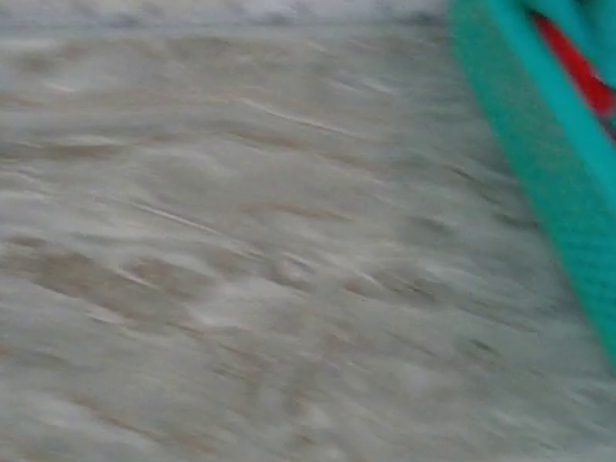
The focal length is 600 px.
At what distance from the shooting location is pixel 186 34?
455 millimetres

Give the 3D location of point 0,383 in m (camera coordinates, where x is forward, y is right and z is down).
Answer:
(0.279, -0.144, 0.072)

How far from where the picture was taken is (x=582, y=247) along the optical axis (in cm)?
28.5

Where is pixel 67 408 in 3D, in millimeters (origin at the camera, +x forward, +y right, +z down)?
(271, -111, 82)

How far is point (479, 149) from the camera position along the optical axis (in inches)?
15.09

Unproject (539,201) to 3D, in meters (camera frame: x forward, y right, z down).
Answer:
(0.332, 0.128, -0.016)

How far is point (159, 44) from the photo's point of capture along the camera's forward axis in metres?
0.45

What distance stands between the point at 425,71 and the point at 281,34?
110 millimetres

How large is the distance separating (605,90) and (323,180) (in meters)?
0.16

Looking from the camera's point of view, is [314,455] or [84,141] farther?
[84,141]

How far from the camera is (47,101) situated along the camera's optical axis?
0.41 meters

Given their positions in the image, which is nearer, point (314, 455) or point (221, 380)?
point (314, 455)

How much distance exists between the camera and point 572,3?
265 mm

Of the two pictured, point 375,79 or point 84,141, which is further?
point 375,79

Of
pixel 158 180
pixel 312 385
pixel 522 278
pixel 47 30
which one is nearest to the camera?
pixel 312 385

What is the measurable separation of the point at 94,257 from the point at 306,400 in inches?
5.54

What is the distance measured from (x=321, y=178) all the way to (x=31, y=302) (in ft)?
0.57

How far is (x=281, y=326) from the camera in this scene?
30.0 cm

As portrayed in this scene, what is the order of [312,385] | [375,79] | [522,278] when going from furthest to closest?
[375,79] → [522,278] → [312,385]

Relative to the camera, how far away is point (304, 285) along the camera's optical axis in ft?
1.04

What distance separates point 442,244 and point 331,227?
0.205 feet

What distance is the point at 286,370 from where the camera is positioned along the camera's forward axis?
0.935ft

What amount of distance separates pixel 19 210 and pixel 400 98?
24.9 centimetres
